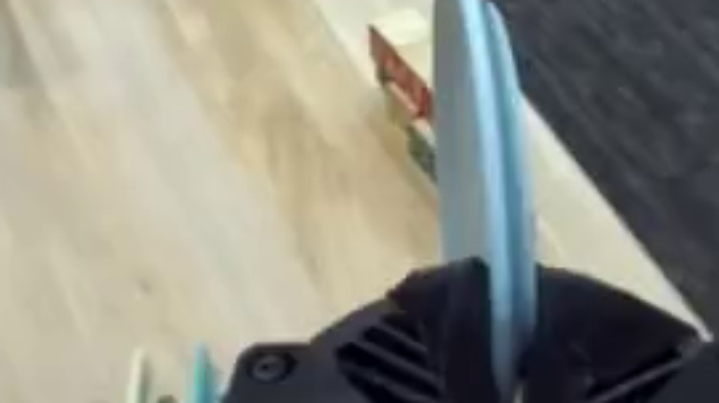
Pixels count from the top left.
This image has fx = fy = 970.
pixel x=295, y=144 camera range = 24 in
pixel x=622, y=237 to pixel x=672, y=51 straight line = 59 in
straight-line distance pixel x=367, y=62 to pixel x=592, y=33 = 56 in
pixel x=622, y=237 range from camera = 22 in
